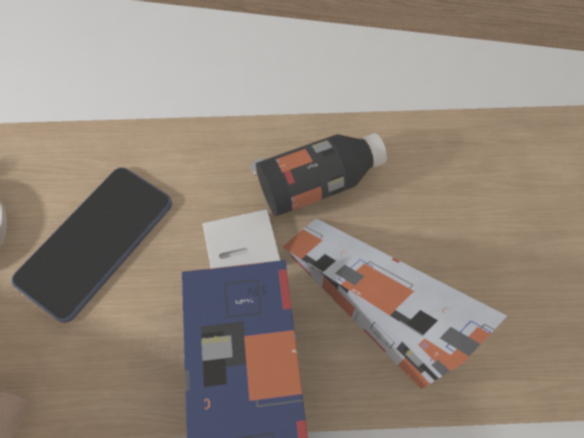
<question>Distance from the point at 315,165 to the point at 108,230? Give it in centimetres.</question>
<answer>around 19.7 centimeters</answer>
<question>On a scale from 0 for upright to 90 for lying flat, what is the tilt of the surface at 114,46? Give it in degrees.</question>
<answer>around 90°</answer>
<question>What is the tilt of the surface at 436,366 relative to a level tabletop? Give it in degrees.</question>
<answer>around 90°</answer>
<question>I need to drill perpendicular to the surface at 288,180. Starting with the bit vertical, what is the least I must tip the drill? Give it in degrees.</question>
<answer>around 26°</answer>
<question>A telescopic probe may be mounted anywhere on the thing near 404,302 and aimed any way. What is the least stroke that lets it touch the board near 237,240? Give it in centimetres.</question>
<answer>around 0.5 centimeters</answer>
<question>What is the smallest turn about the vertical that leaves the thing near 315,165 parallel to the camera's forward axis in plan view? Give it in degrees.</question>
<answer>around 67°</answer>
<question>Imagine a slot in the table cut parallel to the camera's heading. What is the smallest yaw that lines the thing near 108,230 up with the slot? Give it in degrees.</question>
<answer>around 34°</answer>
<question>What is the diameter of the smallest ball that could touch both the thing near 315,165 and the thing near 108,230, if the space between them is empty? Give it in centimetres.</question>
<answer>around 8.4 centimeters</answer>
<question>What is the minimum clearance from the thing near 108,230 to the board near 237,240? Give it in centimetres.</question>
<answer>around 3.9 centimeters</answer>
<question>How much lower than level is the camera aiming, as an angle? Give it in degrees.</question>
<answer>around 64°</answer>
